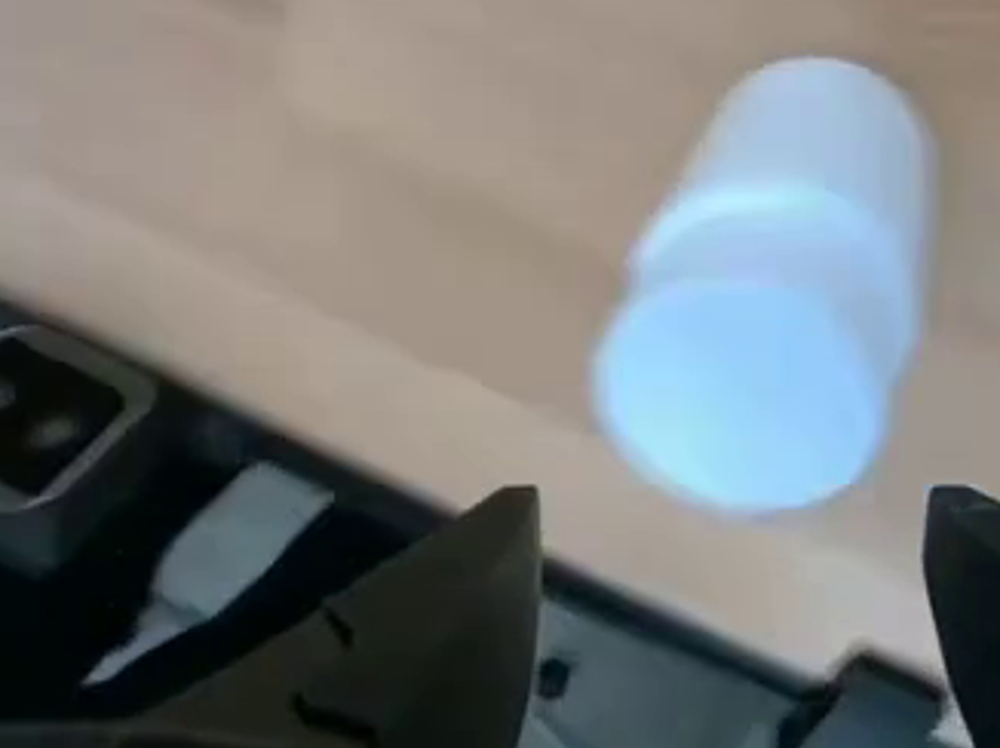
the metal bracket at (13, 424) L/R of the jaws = Left.
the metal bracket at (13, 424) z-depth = 23.1 cm.
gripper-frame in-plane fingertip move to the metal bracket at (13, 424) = 15.5 cm to the left and 4.1 cm down.
